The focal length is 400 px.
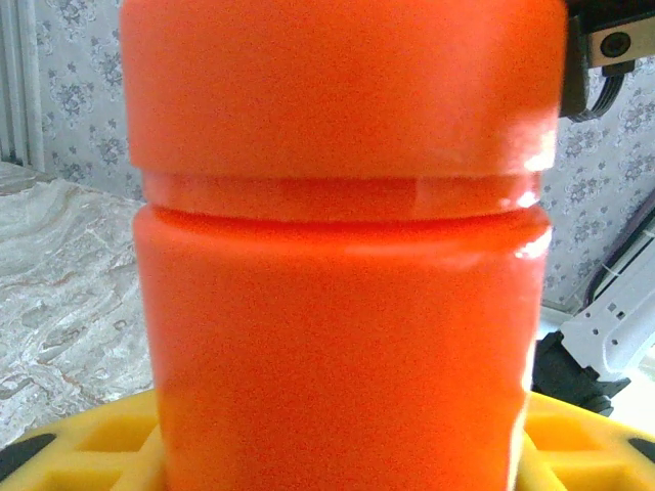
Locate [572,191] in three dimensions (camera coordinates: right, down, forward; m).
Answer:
(0.374, -0.085, 0.620)

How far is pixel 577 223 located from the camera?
0.65 meters

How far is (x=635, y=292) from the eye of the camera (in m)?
0.37

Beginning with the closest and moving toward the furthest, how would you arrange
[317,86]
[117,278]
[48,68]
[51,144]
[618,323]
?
1. [317,86]
2. [618,323]
3. [117,278]
4. [48,68]
5. [51,144]

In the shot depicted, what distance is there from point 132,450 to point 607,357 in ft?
1.46

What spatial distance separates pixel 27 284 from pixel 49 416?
165 mm

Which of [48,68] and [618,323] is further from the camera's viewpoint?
[48,68]

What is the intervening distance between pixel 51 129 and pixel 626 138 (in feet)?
2.84

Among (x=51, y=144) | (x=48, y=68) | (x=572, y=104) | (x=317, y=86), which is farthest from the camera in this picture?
(x=51, y=144)

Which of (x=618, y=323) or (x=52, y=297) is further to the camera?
(x=52, y=297)

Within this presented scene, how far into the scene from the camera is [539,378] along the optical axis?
0.44m

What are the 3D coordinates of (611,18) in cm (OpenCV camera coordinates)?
(6.5, -5.3, 9.3)

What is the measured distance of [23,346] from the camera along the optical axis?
374mm

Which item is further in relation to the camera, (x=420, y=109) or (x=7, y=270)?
(x=7, y=270)

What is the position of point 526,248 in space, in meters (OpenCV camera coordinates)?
(0.024, 0.000, 0.050)

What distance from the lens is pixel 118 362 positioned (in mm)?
394

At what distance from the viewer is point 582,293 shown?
2.414 feet

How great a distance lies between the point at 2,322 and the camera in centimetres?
38.5

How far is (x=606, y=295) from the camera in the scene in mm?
391

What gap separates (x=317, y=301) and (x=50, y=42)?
27.54 inches

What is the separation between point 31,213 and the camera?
51.3cm

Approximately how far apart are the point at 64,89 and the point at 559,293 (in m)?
0.89

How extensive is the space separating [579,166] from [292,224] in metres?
0.68
